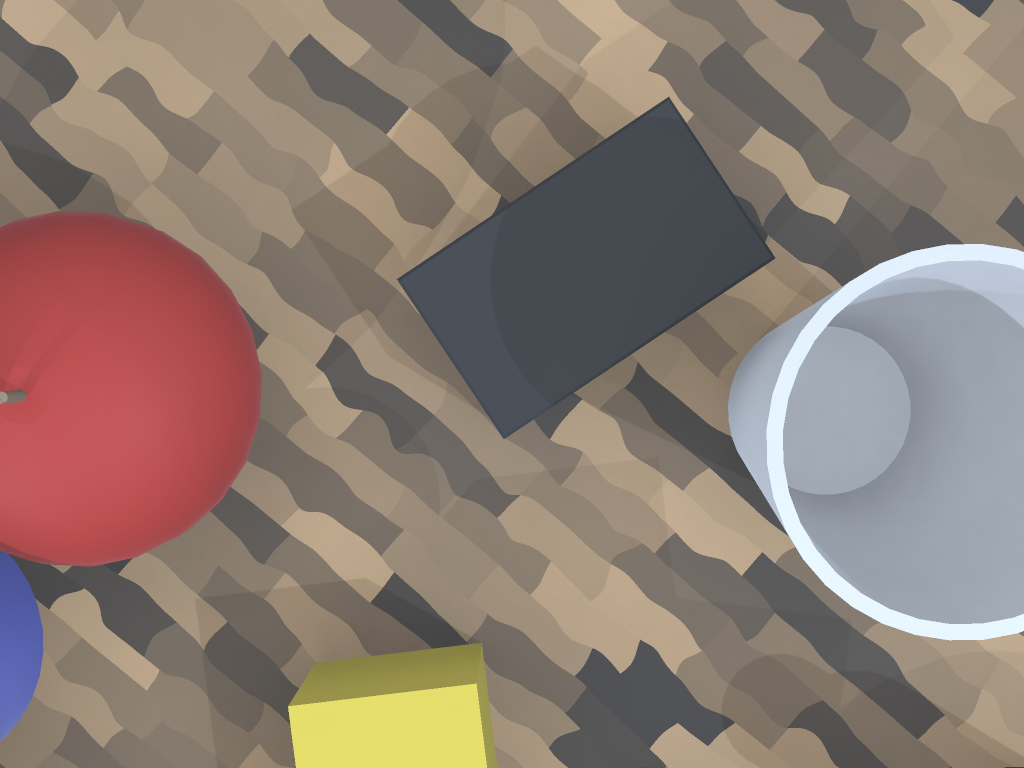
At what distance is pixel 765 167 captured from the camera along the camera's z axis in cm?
34.9

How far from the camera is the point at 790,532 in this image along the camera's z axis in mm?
239

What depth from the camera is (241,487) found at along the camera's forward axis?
0.353 m

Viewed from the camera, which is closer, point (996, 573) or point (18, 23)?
point (996, 573)

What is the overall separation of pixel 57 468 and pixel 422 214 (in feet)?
0.396

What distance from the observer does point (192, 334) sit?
11.39 inches

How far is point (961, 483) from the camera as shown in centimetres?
30.6

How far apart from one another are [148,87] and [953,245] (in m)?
0.217

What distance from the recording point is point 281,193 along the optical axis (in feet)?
1.149

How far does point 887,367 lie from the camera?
347 mm

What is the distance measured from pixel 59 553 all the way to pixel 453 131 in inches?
5.79

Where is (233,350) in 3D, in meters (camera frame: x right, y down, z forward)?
(-0.064, -0.008, 0.301)

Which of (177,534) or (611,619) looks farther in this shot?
(611,619)

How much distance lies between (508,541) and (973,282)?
146 mm

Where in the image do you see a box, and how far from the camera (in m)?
[586, 268], 0.307 m

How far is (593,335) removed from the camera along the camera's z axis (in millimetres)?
308

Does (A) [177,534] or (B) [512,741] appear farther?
(B) [512,741]

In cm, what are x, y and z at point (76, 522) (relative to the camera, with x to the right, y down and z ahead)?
(-9.5, 3.0, 28.5)
